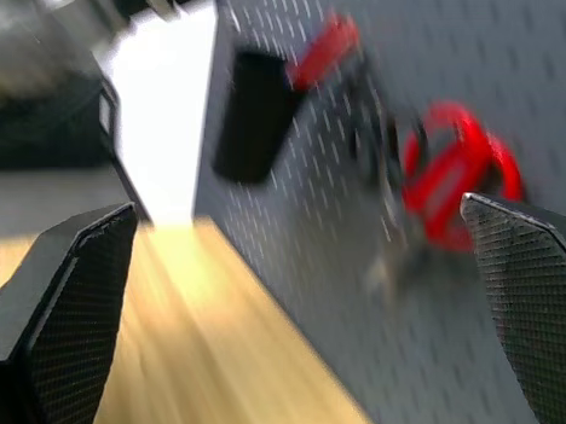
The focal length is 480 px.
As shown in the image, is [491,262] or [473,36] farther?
[473,36]

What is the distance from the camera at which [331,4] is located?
1.370 ft

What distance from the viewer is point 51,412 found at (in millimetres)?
64

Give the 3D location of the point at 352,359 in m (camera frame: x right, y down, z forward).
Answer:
(0.065, 0.139, 0.464)

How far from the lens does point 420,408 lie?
394mm

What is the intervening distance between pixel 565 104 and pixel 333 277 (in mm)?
265

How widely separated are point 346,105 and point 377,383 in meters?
0.248

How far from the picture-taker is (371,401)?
0.445 meters

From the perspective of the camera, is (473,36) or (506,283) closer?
(506,283)

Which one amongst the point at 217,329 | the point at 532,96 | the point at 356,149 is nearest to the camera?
the point at 532,96

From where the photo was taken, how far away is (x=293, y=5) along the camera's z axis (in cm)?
46.5

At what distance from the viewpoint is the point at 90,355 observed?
3.00 inches

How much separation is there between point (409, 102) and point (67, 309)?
13.00 inches

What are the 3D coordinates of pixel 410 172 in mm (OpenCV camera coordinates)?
(89, -29, 340)

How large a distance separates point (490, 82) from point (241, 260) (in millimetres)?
404

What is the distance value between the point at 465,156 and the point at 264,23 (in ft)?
1.019

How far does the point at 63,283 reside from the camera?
67 millimetres

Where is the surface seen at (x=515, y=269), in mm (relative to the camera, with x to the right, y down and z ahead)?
(42, 10, 89)

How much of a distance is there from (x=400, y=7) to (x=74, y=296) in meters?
0.350

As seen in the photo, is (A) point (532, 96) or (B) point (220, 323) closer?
(A) point (532, 96)

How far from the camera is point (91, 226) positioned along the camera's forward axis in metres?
0.079

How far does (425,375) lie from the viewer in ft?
1.263

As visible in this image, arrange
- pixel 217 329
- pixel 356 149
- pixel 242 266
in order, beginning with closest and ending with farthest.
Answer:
pixel 356 149
pixel 217 329
pixel 242 266
